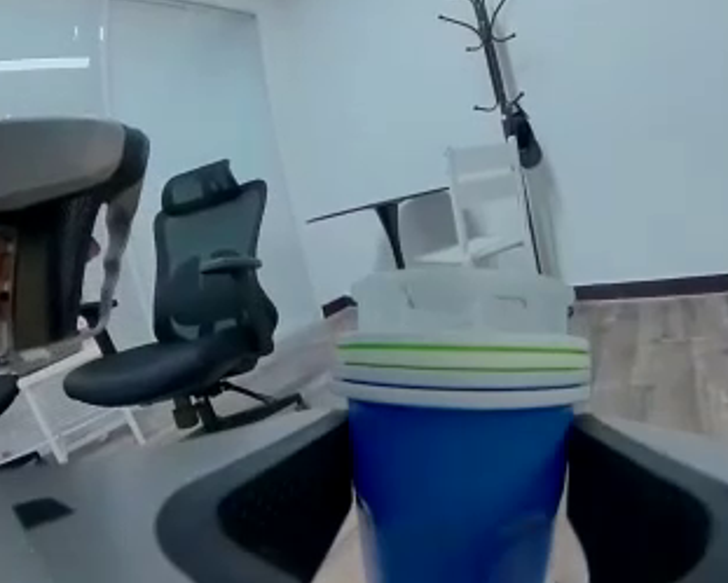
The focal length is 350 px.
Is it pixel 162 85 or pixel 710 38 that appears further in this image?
pixel 162 85

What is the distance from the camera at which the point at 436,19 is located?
5.030 ft

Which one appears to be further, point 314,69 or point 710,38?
point 314,69

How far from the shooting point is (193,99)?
6.745 ft

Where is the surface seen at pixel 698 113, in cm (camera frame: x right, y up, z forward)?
(133.1, 70.3, 89.9)

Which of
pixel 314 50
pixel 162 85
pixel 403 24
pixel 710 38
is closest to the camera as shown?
pixel 710 38

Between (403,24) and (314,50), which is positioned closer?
(403,24)

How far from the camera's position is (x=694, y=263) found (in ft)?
3.681

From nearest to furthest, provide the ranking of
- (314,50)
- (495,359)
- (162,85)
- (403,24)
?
(495,359), (403,24), (162,85), (314,50)

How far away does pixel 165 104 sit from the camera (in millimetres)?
1942

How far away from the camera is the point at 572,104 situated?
1253mm

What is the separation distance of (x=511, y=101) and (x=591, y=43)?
0.468 meters

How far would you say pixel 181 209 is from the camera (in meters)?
1.427

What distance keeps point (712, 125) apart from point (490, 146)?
97.7cm

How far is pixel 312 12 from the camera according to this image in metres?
2.115

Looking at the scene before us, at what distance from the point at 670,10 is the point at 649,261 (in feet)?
3.756

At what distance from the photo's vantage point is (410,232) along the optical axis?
2.130 m

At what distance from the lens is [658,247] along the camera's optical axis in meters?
1.211

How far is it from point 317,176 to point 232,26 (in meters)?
1.271

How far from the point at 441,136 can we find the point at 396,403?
75.79 inches

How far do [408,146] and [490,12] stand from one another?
33.63 inches

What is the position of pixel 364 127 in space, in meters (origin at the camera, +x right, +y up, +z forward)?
(-0.032, 1.018, 2.089)

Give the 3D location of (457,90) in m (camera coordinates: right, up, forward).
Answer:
(0.449, 1.043, 1.597)
